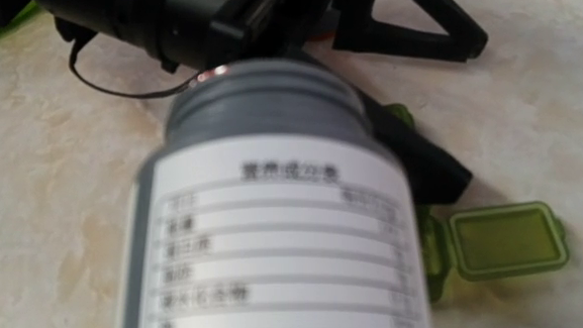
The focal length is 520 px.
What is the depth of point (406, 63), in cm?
28.1
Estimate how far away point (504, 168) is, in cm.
21.3
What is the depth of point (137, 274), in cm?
7.1
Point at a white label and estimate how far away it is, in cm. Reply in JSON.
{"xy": [283, 272], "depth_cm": 6.3}
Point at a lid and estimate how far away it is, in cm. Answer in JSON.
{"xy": [511, 240], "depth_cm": 17.2}
